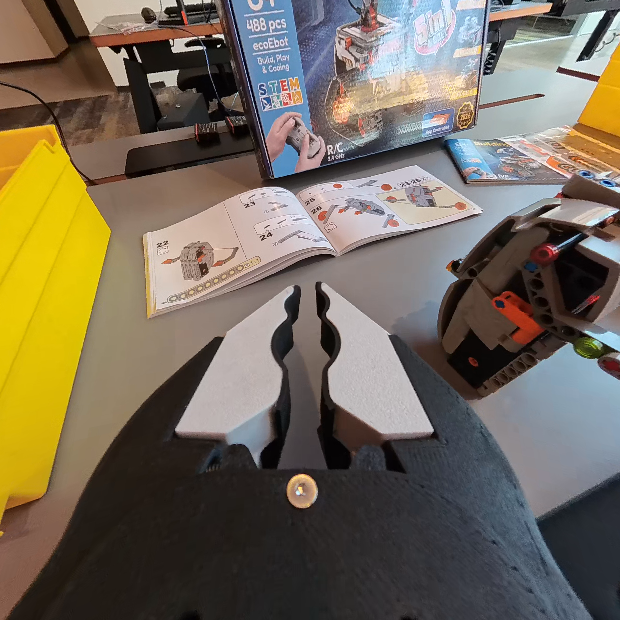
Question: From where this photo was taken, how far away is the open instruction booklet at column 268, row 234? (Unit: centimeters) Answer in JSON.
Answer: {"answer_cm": 25.5}

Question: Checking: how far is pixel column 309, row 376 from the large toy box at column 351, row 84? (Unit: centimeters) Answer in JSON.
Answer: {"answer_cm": 33.7}

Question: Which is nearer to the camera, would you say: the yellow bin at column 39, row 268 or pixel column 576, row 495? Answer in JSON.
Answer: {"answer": "pixel column 576, row 495"}

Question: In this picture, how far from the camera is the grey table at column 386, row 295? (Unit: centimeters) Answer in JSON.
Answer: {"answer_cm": 23.0}

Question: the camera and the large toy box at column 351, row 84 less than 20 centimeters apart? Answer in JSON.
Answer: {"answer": false}

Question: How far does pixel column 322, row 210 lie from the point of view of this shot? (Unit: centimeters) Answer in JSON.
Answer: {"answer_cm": 29.8}

